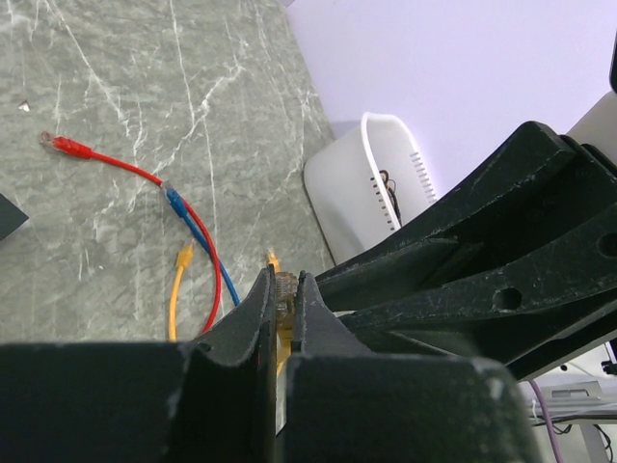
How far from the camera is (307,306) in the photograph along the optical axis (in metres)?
0.104

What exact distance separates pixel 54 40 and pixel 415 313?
0.445 metres

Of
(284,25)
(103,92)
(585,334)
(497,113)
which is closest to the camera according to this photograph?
(585,334)

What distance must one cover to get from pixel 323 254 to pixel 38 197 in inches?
16.87

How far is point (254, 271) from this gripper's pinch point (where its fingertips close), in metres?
0.367

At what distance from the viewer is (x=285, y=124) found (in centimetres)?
68.7

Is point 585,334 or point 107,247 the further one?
point 107,247

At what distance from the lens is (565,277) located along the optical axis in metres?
0.116

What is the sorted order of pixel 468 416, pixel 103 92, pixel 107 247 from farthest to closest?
pixel 103 92, pixel 107 247, pixel 468 416

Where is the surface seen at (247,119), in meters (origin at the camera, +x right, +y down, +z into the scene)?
(-0.095, -0.183, 0.600)

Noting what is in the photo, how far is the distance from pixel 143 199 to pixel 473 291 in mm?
367

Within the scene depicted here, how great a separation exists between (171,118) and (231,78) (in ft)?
0.563

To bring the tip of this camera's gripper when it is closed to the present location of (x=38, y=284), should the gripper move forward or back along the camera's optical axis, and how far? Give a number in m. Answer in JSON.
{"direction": "forward", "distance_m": 0.155}

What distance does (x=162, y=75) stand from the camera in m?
0.482

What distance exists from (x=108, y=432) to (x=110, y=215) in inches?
15.22

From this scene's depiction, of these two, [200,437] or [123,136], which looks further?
[123,136]

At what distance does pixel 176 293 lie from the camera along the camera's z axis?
0.381 m

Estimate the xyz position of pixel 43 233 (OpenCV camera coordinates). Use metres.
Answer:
(-0.225, 0.000, 0.319)

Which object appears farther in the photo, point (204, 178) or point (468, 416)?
point (204, 178)

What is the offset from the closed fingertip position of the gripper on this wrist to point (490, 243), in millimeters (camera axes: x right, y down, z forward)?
(85, -14, 14)

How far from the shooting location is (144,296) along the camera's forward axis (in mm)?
373

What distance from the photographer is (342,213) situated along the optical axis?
625 millimetres

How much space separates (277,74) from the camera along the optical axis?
2.363ft

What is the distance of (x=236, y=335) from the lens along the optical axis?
83 mm

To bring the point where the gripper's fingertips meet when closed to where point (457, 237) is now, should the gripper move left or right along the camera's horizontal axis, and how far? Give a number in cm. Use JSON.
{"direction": "right", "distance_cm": 6.8}

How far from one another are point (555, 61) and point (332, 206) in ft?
1.499

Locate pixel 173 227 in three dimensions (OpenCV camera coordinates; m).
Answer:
(-0.151, -0.008, 0.426)
